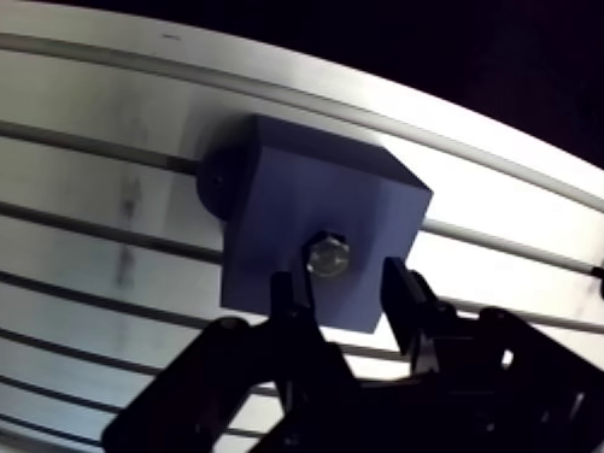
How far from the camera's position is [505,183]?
10.65 inches

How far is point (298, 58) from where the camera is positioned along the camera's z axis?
8.89 inches

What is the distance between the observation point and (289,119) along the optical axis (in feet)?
0.79

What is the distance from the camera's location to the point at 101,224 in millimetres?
249

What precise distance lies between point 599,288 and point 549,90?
177 millimetres

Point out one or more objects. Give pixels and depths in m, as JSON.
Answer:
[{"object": "blue block", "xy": [275, 205], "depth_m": 0.178}]

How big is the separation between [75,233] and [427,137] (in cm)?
21.3

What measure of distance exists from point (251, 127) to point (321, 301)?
0.307 feet

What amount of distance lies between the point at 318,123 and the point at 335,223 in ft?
0.26

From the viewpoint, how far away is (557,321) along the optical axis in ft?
1.10

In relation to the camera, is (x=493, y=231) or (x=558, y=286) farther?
(x=558, y=286)

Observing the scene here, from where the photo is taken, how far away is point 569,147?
26.6 cm

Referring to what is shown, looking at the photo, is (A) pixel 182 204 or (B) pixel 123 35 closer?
(B) pixel 123 35

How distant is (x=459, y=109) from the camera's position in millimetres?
247

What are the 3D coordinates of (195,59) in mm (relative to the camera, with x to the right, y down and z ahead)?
(-53, -85, 219)

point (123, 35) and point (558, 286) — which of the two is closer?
point (123, 35)

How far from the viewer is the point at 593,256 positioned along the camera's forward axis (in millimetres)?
306

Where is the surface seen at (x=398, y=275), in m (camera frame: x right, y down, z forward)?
(0.034, 0.017, 0.162)
